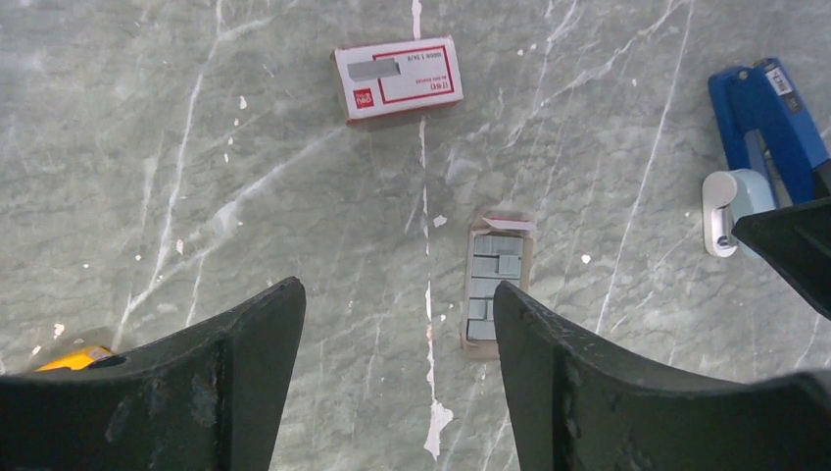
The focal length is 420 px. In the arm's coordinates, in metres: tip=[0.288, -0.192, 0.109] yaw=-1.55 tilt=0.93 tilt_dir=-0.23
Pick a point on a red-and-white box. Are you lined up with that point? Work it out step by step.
Red-and-white box: pixel (399, 76)
Spot straight below the gripper: (349, 267)
Offset right in the picture: about 0.023 m
Offset up in the picture: about 0.108 m
Picture right, in the arm's axes = (cos(yaw), sin(yaw)) = (cos(-1.55), sin(-1.55)) = (0.021, -1.000)
Picture up, in the arm's axes = (-sin(yaw), cos(yaw)) = (1.000, 0.021)
Move = offset right * picture right + offset up * picture up = 0.023 * (0.021, -1.000) + 0.108 * (1.000, 0.021) = (0.108, -0.021) m
Goal = tip + move = (0.288, -0.192) + (0.108, -0.021) = (0.396, -0.213) m
Length of the move = sqrt(0.108^2 + (-0.021)^2) = 0.110 m
Lined up (within 0.02 m)? 0.110 >= 0.02, so no
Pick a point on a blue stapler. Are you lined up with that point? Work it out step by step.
Blue stapler: pixel (777, 177)
Spot straight below the gripper: (349, 267)
Offset right in the picture: about 0.308 m
Offset up in the picture: about 0.066 m
Picture right, in the arm's axes = (cos(yaw), sin(yaw)) = (cos(-1.55), sin(-1.55)) = (0.021, -1.000)
Picture up, in the arm's axes = (-sin(yaw), cos(yaw)) = (1.000, 0.021)
Move = offset right * picture right + offset up * picture up = 0.308 * (0.021, -1.000) + 0.066 * (1.000, 0.021) = (0.072, -0.307) m
Goal = tip + move = (0.288, -0.192) + (0.072, -0.307) = (0.360, -0.499) m
Length of the move = sqrt(0.072^2 + (-0.307)^2) = 0.315 m
Lined up (within 0.02 m)? 0.315 >= 0.02, so no
